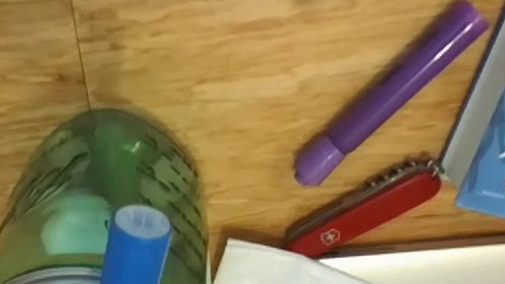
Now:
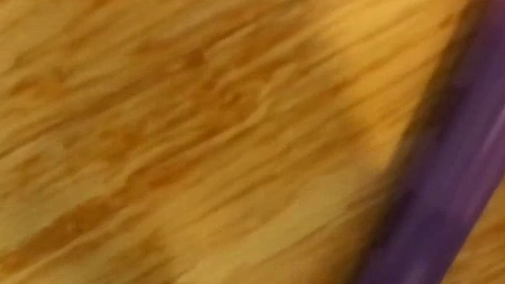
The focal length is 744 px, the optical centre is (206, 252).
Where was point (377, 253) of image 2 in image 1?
[377, 89]
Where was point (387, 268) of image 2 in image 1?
[379, 95]
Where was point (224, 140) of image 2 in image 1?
[339, 14]
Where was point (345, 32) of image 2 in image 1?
out of view
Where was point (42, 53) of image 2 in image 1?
out of view
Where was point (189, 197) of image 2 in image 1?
[315, 32]
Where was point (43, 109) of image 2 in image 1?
out of view
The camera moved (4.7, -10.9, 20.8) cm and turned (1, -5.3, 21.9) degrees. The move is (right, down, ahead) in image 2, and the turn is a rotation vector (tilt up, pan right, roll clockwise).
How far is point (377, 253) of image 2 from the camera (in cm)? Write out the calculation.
Match in image 1: (377, 89)
Lens distortion: small
With the camera's turn undone = (377, 89) rotated by (-1, 5.3, -21.9) degrees = (376, 33)
Disparity in y = 33 - 253 = -220 px
Pixels from centre = 33 - 252 = -219 px
Depth = (focal length * move down - pixels from centre * move ahead) / disparity = (744 * (-10.9) - (-219) * 20.8) / (-220) = (-8109.6 - (-4555.2)) / (-220) = -3554.4 / (-220) = 16.2 cm
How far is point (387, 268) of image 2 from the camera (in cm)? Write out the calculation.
Match in image 1: (379, 95)
Lens distortion: small
With the camera's turn undone = (379, 95) rotated by (-1, 5.3, -21.9) degrees = (380, 38)
Disparity in y = 38 - 268 = -230 px
Pixels from centre = 38 - 252 = -214 px
Depth = (focal length * move down - pixels from centre * move ahead) / disparity = (744 * (-10.9) - (-214) * 20.8) / (-230) = (-8109.6 - (-4451.2)) / (-230) = -3658.4 / (-230) = 15.9 cm
